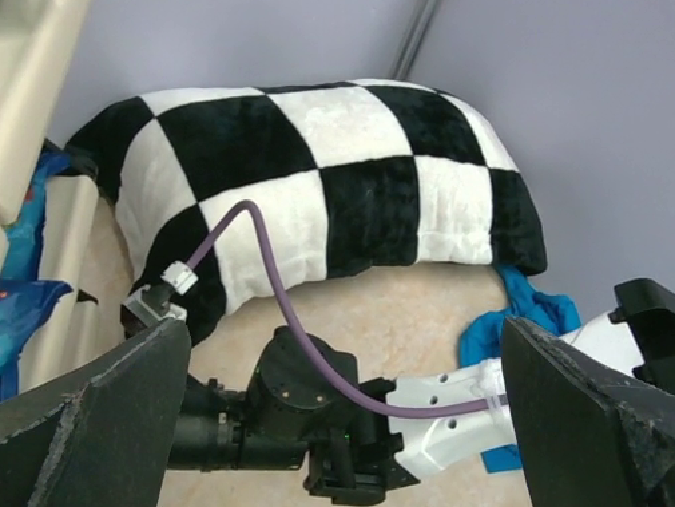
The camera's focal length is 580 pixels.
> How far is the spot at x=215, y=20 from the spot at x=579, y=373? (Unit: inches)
around 32.1 in
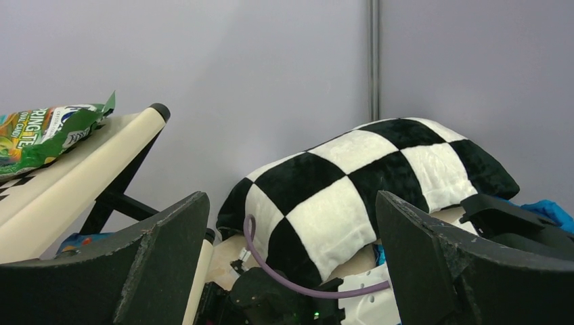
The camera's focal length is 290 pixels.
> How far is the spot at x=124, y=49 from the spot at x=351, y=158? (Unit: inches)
around 19.2 in
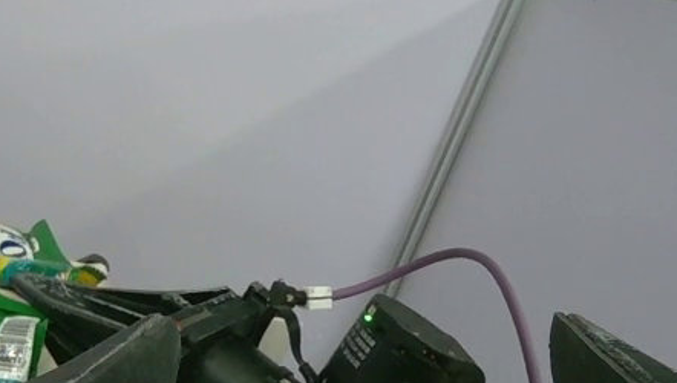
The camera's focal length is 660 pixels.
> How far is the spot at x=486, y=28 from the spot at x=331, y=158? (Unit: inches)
around 14.2 in
